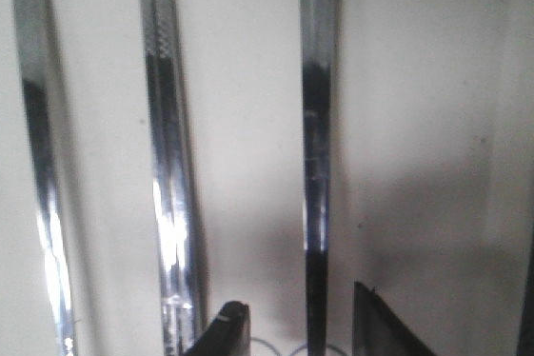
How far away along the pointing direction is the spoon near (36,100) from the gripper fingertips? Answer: 2 in
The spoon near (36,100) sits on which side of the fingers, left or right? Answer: left
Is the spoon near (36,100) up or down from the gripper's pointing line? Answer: up
